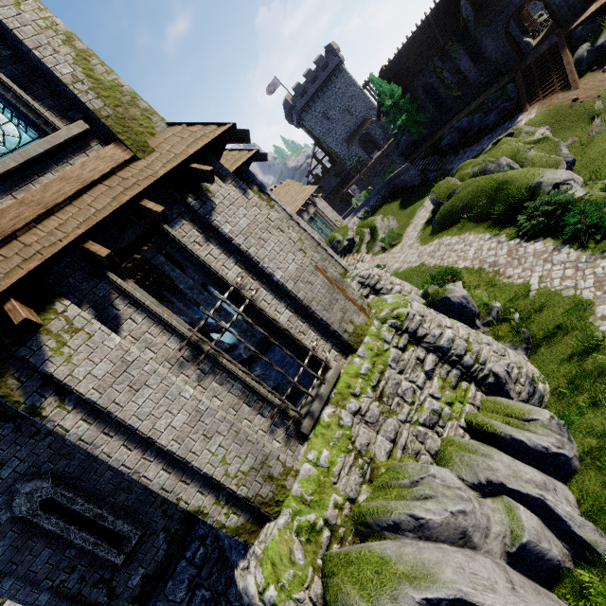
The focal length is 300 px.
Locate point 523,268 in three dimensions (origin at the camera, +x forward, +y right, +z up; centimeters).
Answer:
(1209, 879, 138)

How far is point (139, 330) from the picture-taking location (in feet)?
17.7

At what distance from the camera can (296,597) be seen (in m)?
4.82

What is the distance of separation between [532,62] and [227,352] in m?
33.6

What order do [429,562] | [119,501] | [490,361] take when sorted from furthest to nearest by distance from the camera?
[490,361] > [119,501] > [429,562]

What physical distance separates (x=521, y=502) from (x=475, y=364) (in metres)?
3.04

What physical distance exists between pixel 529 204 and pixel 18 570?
19.6 metres

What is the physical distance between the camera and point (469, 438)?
7.42 m

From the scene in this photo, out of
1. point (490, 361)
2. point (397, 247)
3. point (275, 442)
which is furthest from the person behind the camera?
point (397, 247)

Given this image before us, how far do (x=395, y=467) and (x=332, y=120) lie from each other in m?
56.8

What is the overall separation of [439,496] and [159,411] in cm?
529

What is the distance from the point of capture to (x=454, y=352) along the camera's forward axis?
26.0 feet

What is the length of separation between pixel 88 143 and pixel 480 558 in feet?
33.6

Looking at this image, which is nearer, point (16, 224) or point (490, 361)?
point (16, 224)

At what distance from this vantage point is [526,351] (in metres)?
9.59

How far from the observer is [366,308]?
824 centimetres

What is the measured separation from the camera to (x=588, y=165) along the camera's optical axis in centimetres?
1708

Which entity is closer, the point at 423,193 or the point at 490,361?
the point at 490,361

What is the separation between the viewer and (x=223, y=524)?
530 cm

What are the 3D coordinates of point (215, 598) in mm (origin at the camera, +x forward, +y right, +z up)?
(6922, -2001, -6760)

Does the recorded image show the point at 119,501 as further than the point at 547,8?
No

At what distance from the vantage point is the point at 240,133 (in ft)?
22.6

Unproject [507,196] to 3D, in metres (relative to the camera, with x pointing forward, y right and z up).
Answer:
(15.10, 10.17, 5.31)
